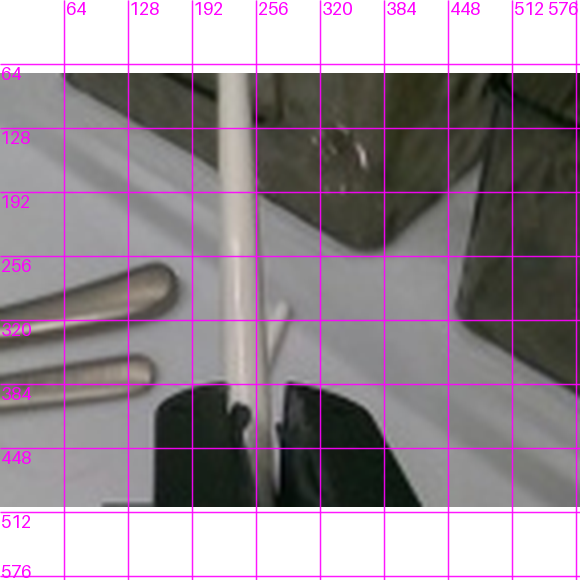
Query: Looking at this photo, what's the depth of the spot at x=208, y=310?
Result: Roughly 25.8 centimeters.
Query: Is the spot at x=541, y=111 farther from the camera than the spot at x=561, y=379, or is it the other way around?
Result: The spot at x=561, y=379.
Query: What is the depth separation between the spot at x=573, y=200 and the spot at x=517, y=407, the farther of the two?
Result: Roughly 3.4 centimeters.
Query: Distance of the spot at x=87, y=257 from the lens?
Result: Roughly 27.4 centimeters.
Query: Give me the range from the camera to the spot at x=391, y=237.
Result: Roughly 27.1 centimeters.
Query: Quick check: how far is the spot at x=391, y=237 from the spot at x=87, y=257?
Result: Roughly 9.3 centimeters.
